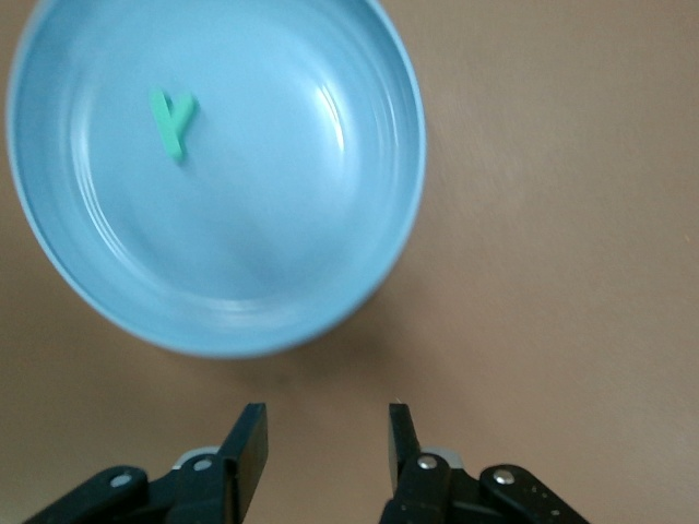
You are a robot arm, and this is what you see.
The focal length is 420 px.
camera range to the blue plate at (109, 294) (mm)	214
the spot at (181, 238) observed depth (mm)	223
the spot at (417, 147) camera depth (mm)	190
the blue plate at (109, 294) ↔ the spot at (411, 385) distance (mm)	165
